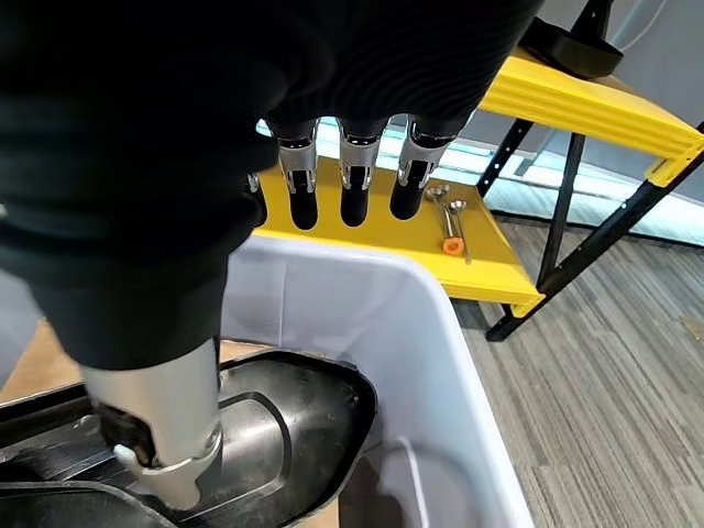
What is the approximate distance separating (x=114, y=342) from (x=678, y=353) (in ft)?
4.354

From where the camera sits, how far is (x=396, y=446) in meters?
0.286

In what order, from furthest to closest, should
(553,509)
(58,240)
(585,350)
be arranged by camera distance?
1. (585,350)
2. (553,509)
3. (58,240)

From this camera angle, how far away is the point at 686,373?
2.979 ft

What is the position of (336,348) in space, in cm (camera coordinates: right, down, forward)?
(0.1, 6.7, 34.3)

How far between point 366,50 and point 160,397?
0.261 ft

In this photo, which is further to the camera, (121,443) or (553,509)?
(553,509)

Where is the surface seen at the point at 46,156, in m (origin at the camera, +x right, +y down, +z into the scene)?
(-0.036, -0.016, 0.044)

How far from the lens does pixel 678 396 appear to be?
2.836 feet

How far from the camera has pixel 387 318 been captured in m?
0.324

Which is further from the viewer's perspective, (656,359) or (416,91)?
(656,359)

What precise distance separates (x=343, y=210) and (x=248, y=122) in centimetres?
13.9

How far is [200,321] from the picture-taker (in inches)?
2.67

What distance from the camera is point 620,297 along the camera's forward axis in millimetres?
1027

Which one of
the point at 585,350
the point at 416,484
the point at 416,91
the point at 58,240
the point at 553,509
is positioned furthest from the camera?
the point at 585,350

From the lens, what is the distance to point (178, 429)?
0.258ft

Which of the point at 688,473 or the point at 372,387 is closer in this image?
the point at 372,387

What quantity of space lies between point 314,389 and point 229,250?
0.758 feet

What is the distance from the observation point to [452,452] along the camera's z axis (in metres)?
0.234

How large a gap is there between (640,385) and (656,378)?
2.46 inches

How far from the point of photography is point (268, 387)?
27.0 cm

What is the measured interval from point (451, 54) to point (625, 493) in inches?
37.67

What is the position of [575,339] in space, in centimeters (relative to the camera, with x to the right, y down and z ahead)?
(62.5, 15.2, 90.8)
